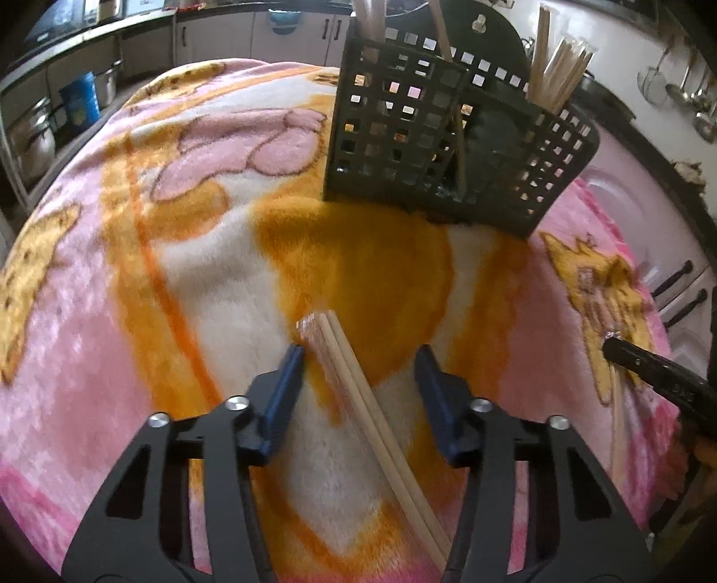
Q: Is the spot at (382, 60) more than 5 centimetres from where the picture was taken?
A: yes
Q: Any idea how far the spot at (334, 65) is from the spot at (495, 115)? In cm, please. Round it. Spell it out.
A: one hundred fifty-one centimetres
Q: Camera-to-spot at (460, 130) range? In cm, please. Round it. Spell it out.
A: thirteen centimetres
